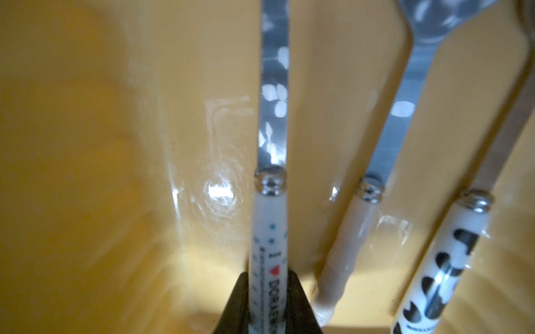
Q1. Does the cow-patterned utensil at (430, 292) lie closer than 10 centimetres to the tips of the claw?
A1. Yes

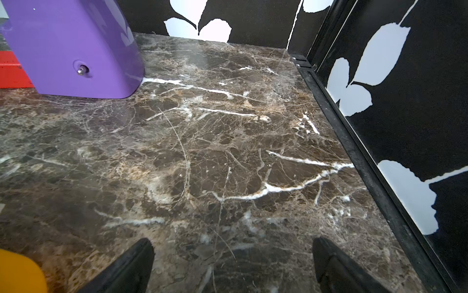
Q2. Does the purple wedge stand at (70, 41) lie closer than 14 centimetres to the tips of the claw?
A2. No

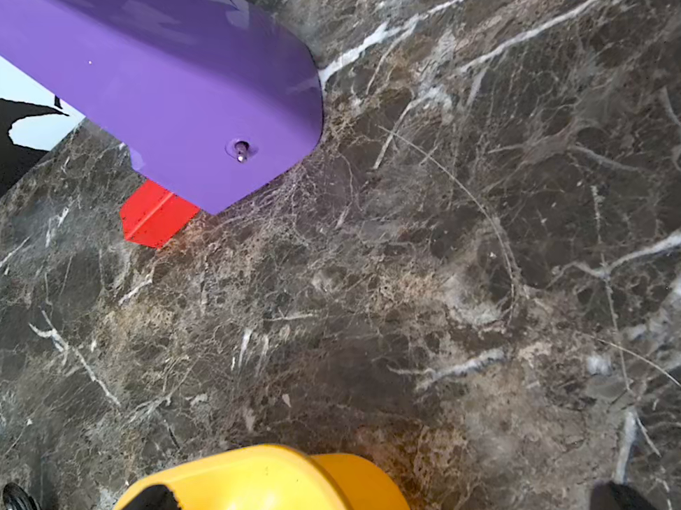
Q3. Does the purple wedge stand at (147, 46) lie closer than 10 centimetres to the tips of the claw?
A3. No

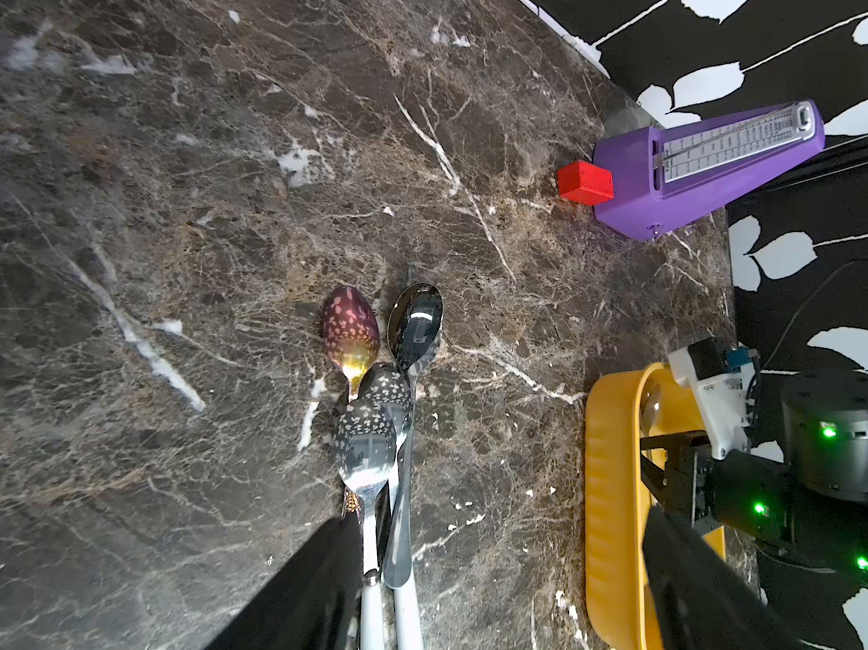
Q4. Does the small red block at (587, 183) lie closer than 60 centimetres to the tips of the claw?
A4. Yes

